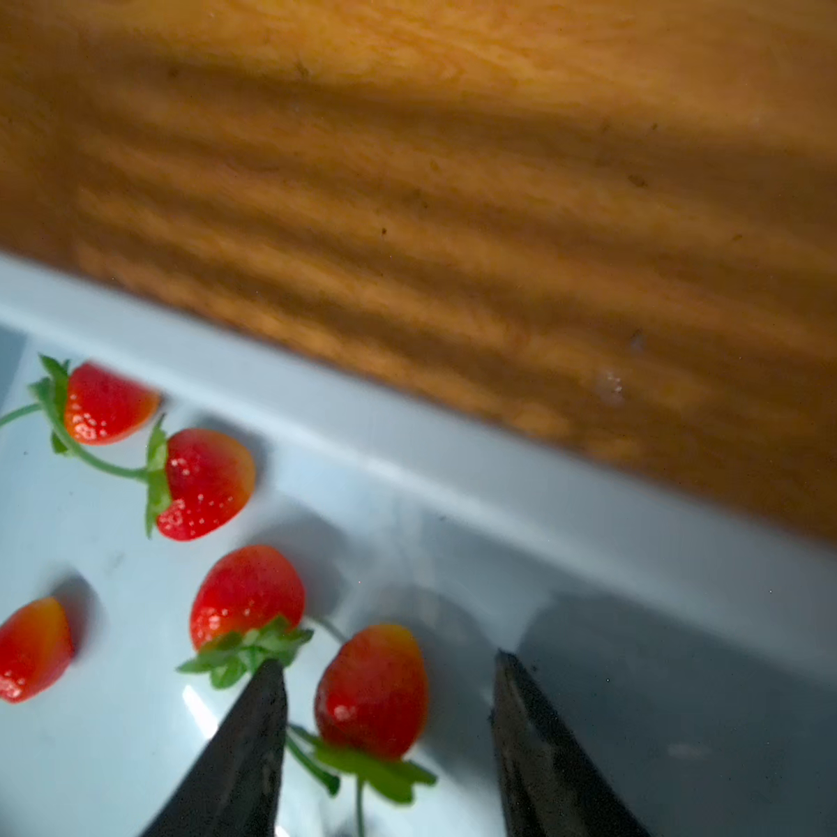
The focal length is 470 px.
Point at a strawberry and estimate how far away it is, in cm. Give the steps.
Position in the image: (373, 695)
Edges: (319, 761), (427, 690)
Span in the image = √((427 - 319)² + (761 - 690)²) = 129 px
Real span ≈ 2.4 cm
Distance = focal length · real span / span in the image = 470 · 2.4 / 129 = 8.7 cm
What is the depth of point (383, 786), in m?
0.089
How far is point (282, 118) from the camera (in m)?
0.139
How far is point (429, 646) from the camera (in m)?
0.104
